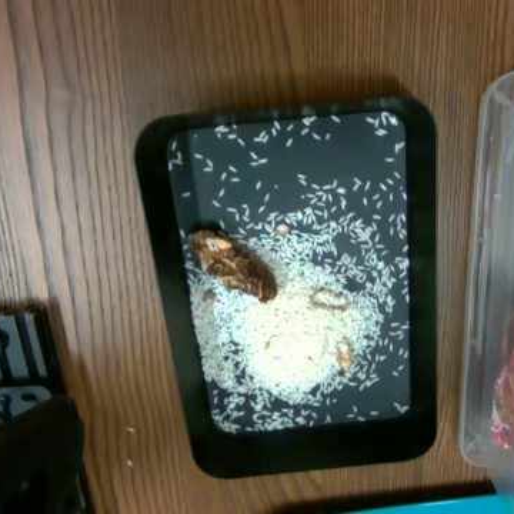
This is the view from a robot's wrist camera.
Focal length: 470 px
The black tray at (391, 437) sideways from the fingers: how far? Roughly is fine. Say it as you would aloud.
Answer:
Seven centimetres right.
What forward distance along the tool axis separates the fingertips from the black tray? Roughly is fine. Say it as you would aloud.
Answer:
Twenty-two centimetres.
